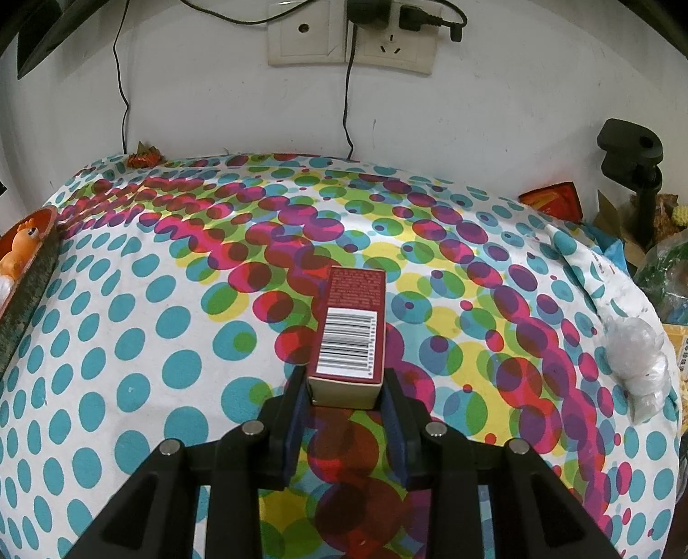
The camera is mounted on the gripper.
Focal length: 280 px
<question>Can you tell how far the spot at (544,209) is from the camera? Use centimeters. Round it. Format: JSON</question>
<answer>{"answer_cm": 26}</answer>
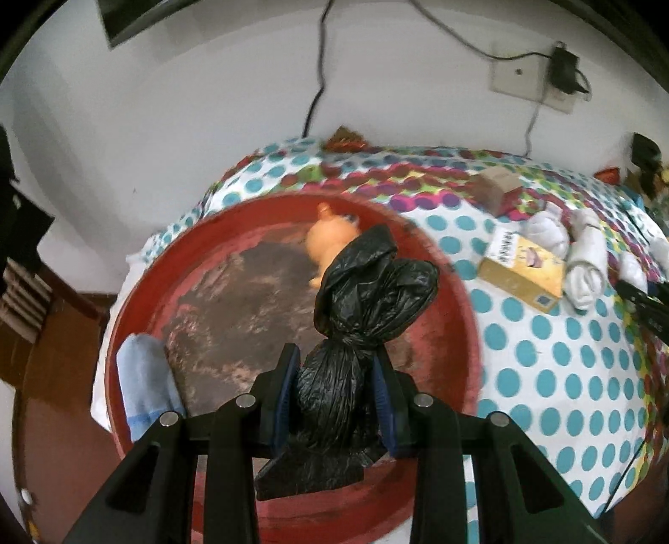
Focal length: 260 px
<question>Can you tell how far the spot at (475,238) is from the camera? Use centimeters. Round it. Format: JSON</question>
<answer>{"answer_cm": 25}</answer>
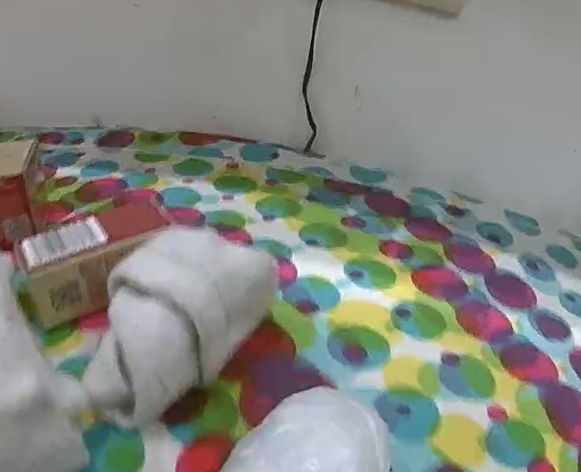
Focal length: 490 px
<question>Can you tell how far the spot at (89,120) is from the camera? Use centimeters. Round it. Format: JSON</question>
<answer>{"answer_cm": 35}</answer>
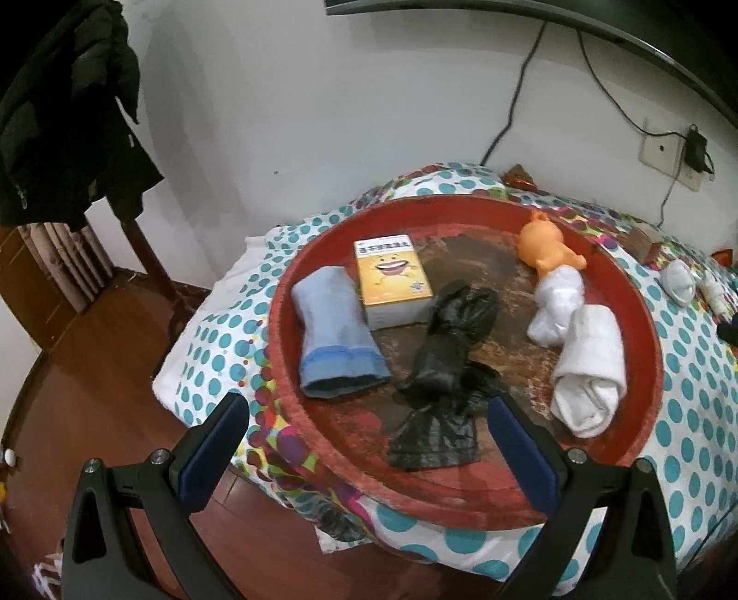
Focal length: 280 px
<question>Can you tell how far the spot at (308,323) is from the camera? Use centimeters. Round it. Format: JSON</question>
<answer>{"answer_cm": 19}</answer>
